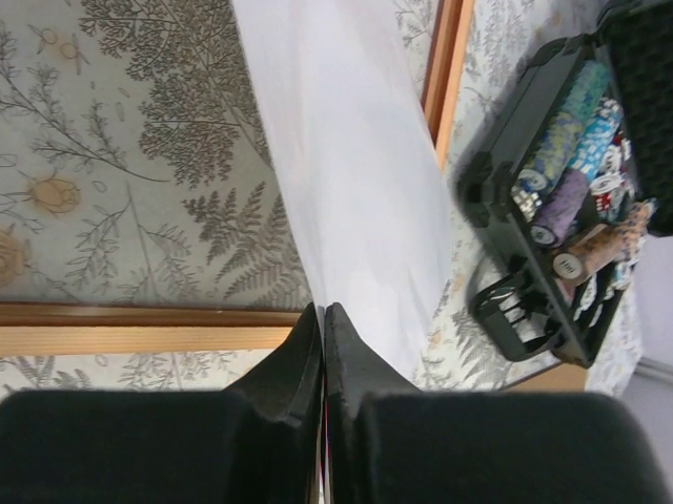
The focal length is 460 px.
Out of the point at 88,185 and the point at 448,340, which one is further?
the point at 448,340

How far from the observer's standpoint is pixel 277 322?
299 mm

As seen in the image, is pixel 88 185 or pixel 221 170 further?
pixel 221 170

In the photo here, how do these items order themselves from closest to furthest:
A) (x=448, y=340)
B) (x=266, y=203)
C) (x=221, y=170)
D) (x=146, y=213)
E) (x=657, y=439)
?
(x=146, y=213), (x=221, y=170), (x=266, y=203), (x=448, y=340), (x=657, y=439)

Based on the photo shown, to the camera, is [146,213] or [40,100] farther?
[146,213]

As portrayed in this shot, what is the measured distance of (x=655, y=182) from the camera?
0.56 m

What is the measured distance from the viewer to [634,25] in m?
0.42

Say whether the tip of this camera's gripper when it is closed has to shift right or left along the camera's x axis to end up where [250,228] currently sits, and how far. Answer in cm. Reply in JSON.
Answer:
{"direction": "left", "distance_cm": 5.0}

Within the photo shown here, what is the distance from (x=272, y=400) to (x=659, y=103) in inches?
22.20

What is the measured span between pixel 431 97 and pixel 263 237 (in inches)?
7.26

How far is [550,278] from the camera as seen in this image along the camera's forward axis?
0.45 meters

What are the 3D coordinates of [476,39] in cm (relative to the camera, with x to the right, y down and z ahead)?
(12.3, -18.8, 40.3)

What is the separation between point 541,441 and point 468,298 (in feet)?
1.45

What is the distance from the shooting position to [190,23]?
9.53 inches

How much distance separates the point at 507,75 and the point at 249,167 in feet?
0.98

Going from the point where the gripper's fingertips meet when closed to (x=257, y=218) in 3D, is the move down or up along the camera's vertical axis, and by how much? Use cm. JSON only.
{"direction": "up", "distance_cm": 4.1}

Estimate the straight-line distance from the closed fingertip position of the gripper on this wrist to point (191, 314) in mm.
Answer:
143

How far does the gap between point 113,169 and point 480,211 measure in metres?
0.29

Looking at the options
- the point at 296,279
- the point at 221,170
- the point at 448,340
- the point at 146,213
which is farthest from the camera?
the point at 448,340

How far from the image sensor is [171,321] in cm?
25.6

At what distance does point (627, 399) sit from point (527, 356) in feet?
1.81

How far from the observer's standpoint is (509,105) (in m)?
0.43

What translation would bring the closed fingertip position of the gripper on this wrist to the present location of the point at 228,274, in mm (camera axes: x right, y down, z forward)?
(-63, -6, 130)

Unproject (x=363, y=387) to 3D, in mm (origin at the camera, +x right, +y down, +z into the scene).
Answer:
(5, 24, 79)

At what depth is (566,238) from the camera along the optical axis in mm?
456

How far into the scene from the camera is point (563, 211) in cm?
41.8

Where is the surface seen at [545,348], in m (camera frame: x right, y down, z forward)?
(0.229, 0.106, 0.502)
